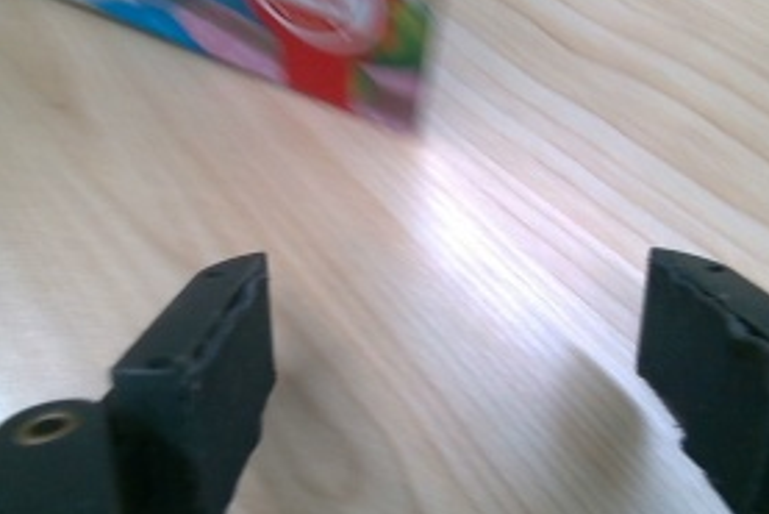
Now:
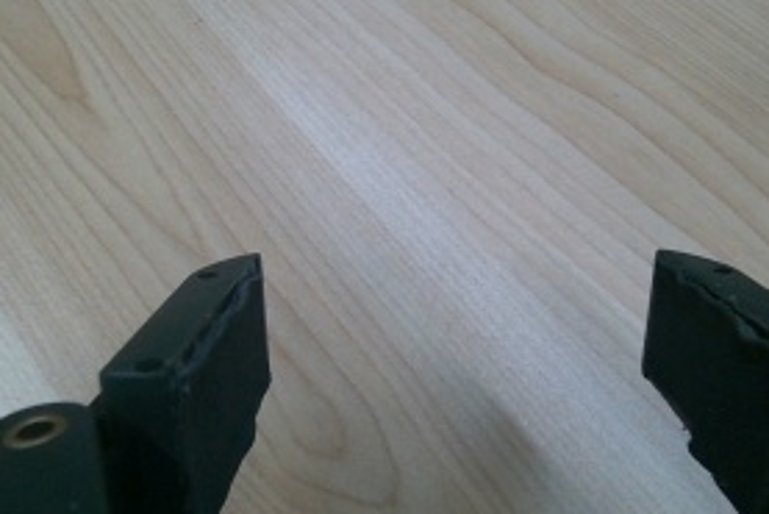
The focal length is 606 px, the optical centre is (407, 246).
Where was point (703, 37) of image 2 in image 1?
[758, 7]
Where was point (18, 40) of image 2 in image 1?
[6, 50]
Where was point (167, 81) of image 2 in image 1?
[161, 84]
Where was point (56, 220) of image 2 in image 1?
[35, 234]
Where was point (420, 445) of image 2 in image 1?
[448, 482]
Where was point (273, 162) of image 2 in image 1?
[274, 162]
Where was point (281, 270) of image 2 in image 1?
[282, 280]
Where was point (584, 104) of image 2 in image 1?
[625, 84]
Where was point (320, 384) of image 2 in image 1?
[327, 410]
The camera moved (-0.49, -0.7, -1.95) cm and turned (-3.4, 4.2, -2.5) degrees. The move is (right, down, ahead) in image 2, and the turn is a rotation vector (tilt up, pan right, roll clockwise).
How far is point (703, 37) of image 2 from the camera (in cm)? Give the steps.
In image 1: (758, 7)
Lens distortion: small
Corrected for the turn = (758, 7) rotated by (3.4, -4.2, 2.5) degrees = (719, -11)
Disparity in y = -11 - 37 = -48 px
Pixels from centre = -11 - 246 = -257 px
Depth = (focal length * move down - pixels from centre * move ahead) / disparity = (606 * (-0.7) - (-257) * (-1.95)) / (-48) = (-424.2 - 501.15) / (-48) = -925.35 / (-48) = 19.3 cm
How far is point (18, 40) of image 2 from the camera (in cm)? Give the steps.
In image 1: (6, 50)
Lens distortion: small
Corrected for the turn = (6, 50) rotated by (3.4, -4.2, 2.5) degrees = (-61, -22)
Disparity in x = -61 - 18 = -79 px
Pixels from centre = -61 - 407 = -468 px
Depth = (focal length * move right - pixels from centre * move ahead) / disparity = (606 * (-0.49) - (-468) * (-1.95)) / (-79) = (-296.94 - 912.6) / (-79) = -1209.54 / (-79) = 15.3 cm
